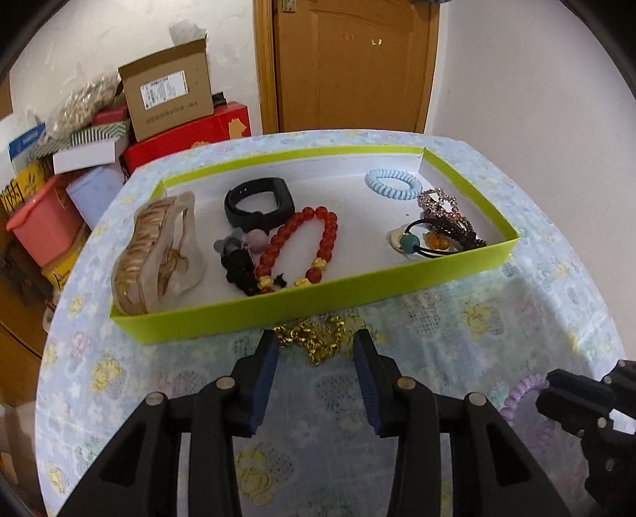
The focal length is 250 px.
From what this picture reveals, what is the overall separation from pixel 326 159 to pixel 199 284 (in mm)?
161

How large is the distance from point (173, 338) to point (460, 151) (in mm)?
448

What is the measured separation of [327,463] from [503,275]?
0.183 metres

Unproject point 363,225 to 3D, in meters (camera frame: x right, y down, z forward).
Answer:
(0.038, -0.037, 0.185)

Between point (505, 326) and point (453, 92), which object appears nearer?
point (505, 326)

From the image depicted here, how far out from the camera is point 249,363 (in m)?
0.089

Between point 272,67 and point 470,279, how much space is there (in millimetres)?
901

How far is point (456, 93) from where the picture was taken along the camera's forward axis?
86.5 centimetres

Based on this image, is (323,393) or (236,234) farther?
(236,234)

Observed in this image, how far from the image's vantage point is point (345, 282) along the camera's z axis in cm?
11.5

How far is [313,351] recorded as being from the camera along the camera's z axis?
0.122 m

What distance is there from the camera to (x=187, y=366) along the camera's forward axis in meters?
0.116

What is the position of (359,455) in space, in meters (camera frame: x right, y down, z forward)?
(0.021, 0.084, 0.089)

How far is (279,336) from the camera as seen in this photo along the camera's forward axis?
128mm

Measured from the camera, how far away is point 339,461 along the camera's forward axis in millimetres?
88

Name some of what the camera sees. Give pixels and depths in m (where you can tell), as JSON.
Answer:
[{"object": "blue spiral hair tie", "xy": [394, 184]}, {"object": "black wristband", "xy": [258, 201], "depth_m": 0.207}, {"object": "gold chain bracelet", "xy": [314, 338]}, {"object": "red bead bracelet", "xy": [306, 247]}, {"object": "lime-green tray", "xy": [358, 296], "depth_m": 0.132}]

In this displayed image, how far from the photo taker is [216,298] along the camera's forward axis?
0.470 feet

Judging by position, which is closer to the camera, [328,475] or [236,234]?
[328,475]
